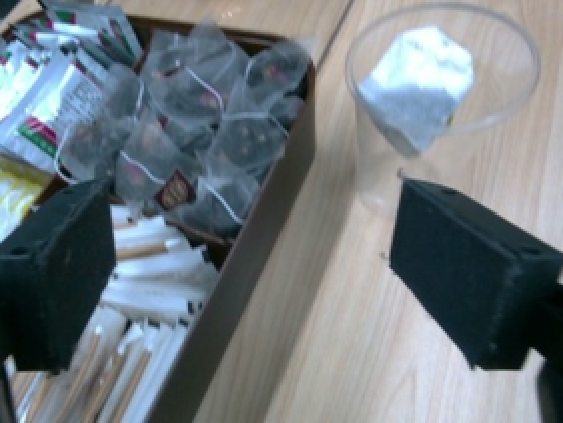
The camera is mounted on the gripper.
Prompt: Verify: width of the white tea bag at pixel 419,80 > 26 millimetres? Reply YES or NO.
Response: YES

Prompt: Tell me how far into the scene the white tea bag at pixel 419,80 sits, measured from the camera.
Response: Approx. 165 millimetres

